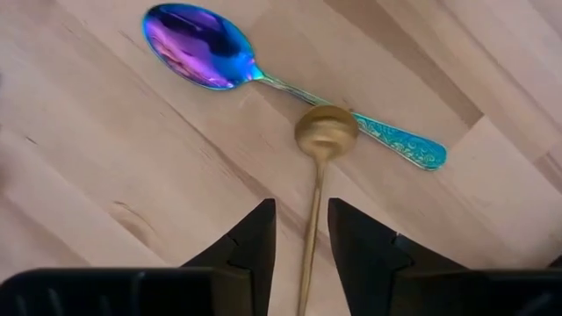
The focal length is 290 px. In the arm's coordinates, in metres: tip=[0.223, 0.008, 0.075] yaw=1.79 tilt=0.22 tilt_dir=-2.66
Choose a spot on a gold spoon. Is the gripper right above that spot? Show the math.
Gold spoon: pixel (324, 134)
Spot straight below the gripper: (301, 169)
Offset right in the image ≈ 0.014 m
Offset up in the image ≈ 0.023 m
Image right, in the arm's axes = (cos(yaw), sin(yaw)) = (cos(1.79), sin(1.79)) = (-0.217, 0.976)
Image up, in the arm's axes = (-sin(yaw), cos(yaw)) = (-0.976, -0.217)
Move = offset right × image right + offset up × image up = 0.014 × (-0.217, 0.976) + 0.023 × (-0.976, -0.217) = (-0.025, 0.009) m
Goal = tip + move = (0.223, 0.008) + (-0.025, 0.009) = (0.198, 0.017) m
Length of the move = √((-0.025)² + 0.009²) = 0.027 m
Lined up (within 0.02 m)? 0.027 ≥ 0.02, so no
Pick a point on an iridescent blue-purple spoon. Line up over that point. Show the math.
Iridescent blue-purple spoon: pixel (199, 46)
Spot straight below the gripper: (301, 169)
Offset right in the image ≈ -0.060 m
Offset up in the image ≈ 0.075 m
Image right, in the arm's axes = (cos(yaw), sin(yaw)) = (cos(1.79), sin(1.79)) = (-0.217, 0.976)
Image up, in the arm's axes = (-sin(yaw), cos(yaw)) = (-0.976, -0.217)
Move = offset right × image right + offset up × image up = -0.060 × (-0.217, 0.976) + 0.075 × (-0.976, -0.217) = (-0.060, -0.075) m
Goal = tip + move = (0.223, 0.008) + (-0.060, -0.075) = (0.163, -0.067) m
Length of the move = √((-0.060)² + (-0.075)²) = 0.096 m
Lined up already (within 0.02 m)? 0.096 ≥ 0.02, so no
